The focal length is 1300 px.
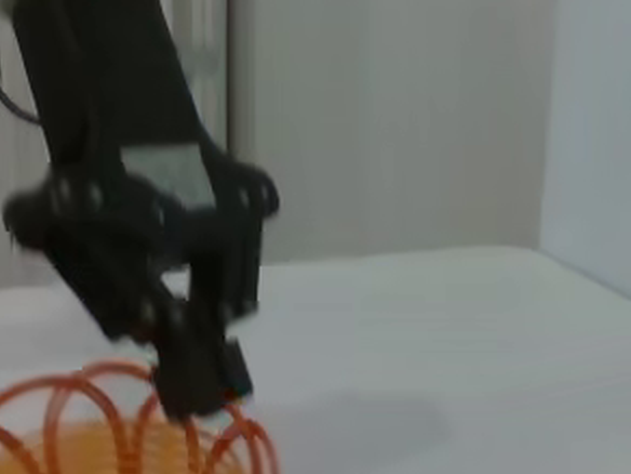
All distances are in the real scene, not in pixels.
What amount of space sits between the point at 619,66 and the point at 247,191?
0.419m

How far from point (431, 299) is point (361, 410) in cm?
16.3

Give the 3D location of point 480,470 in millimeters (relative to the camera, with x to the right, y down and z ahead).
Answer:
(67, 95, 555)

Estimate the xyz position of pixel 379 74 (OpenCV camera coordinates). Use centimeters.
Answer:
(6.5, -16.5, 132.9)

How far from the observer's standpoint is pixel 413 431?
588 mm

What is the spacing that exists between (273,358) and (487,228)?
0.524 metres

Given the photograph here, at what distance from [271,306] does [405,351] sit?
9.5 centimetres

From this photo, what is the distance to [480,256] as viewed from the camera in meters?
0.841

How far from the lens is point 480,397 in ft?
2.057

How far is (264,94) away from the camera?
164.2cm

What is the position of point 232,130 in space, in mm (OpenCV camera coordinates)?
(-113, -144, 1769)

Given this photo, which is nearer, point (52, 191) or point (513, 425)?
point (52, 191)

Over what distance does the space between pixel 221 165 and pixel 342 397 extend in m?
0.245

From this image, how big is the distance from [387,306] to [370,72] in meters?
0.640

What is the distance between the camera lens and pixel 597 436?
1.940 ft

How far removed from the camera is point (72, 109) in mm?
388

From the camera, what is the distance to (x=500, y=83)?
111.3cm

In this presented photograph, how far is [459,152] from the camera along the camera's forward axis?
118.8 cm

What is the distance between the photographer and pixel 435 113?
1226mm
